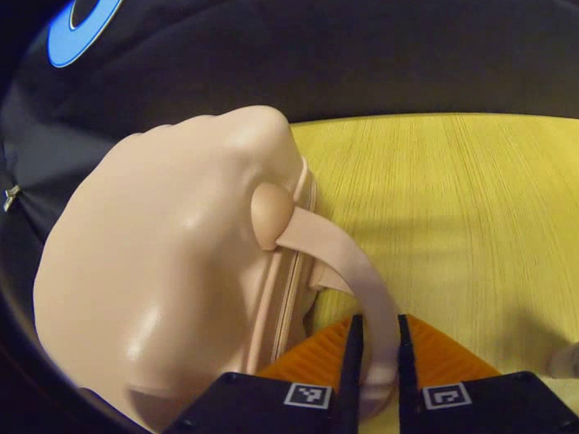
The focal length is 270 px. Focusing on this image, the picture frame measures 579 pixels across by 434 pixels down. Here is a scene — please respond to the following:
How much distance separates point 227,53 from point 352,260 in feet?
0.969

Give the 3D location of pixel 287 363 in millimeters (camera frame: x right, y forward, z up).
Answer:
(-7, 93, -67)

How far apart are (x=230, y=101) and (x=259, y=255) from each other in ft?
0.947

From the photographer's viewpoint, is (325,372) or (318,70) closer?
(325,372)

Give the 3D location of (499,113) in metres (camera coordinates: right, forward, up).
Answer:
(0.253, 0.228, 0.152)

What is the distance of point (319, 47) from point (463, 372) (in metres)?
0.317

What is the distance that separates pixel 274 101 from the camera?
0.320 meters

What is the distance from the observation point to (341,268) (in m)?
0.123

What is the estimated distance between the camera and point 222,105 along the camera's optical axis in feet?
1.129

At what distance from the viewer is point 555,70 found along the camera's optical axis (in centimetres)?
13.0

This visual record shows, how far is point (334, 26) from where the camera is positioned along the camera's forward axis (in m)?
0.197

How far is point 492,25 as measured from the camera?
129 mm

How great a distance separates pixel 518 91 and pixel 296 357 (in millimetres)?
356

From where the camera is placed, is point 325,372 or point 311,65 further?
point 311,65

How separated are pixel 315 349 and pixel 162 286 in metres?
0.074

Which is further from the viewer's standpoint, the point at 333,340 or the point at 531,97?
the point at 531,97

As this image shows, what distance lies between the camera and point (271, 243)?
0.454 ft

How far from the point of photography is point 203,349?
10.5 cm

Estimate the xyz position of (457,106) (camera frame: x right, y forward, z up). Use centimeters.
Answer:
(19.9, 25.1, 15.9)

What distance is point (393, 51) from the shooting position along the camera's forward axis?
210 mm

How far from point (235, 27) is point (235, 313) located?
29.9 cm

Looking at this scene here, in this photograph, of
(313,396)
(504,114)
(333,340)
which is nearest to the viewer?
(313,396)

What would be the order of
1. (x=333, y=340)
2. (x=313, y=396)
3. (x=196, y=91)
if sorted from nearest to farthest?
1. (x=313, y=396)
2. (x=333, y=340)
3. (x=196, y=91)
